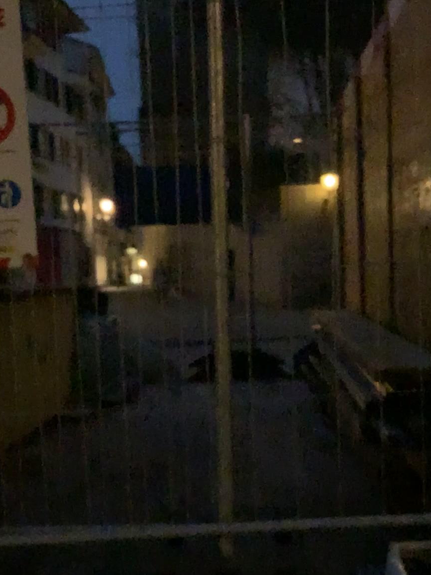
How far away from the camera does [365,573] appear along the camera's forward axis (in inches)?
82.4

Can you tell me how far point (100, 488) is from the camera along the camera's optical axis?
3292 millimetres

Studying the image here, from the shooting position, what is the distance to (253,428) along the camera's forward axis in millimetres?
4121

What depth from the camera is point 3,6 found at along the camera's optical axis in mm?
1826

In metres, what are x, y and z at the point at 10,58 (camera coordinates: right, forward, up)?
(-0.46, 1.84, 0.51)

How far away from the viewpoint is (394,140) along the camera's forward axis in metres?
4.19

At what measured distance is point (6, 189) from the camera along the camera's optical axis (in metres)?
1.85

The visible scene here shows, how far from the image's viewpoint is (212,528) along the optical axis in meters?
1.87

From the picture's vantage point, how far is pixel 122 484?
331 centimetres

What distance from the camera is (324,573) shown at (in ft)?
7.42

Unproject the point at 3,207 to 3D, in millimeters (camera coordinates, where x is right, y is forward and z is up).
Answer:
(-489, 1858, 182)
